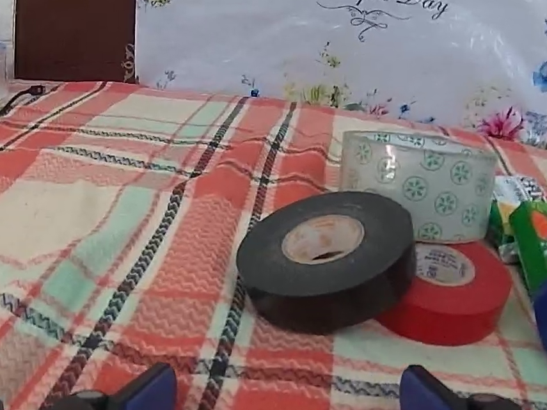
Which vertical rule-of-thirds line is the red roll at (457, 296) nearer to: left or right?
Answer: right
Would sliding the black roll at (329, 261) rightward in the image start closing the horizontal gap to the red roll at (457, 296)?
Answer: yes
